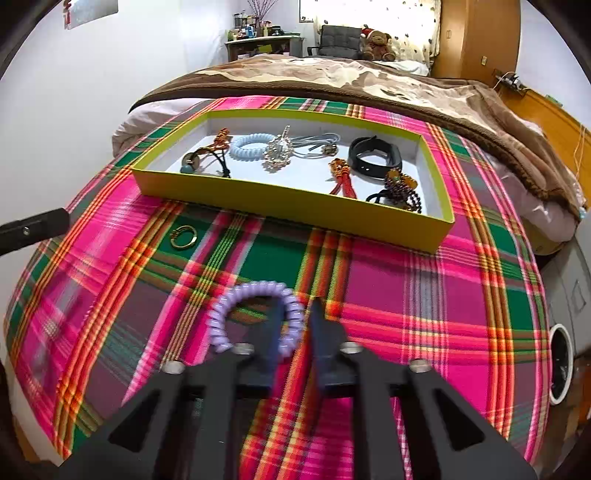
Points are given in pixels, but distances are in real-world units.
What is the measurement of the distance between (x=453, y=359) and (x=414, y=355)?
0.03 meters

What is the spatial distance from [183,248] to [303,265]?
0.09 metres

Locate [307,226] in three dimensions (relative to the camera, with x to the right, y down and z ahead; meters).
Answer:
(0.010, -0.016, 0.164)

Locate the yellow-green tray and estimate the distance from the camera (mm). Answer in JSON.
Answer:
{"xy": [296, 201], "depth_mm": 146}

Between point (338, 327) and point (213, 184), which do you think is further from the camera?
point (213, 184)

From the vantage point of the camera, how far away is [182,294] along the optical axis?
13.1 centimetres

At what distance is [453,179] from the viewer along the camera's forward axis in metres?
0.21

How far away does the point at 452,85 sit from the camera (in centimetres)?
102.7

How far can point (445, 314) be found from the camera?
12.0 cm

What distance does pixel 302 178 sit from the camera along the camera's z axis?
0.20 m

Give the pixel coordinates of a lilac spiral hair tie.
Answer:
[255,318]

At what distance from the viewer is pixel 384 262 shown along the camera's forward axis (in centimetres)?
14.4

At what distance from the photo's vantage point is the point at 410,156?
223 millimetres

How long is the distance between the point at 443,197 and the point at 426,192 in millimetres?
39

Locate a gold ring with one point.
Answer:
(184, 236)

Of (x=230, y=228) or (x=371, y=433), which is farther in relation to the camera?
(x=230, y=228)

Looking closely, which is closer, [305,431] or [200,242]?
[305,431]

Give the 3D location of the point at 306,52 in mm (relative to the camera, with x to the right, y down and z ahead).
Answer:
(131, -2030, 1718)

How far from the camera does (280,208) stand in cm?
15.6

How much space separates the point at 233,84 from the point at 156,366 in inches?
26.19

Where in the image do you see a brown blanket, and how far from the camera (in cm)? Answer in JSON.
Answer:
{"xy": [332, 81], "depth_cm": 69.2}
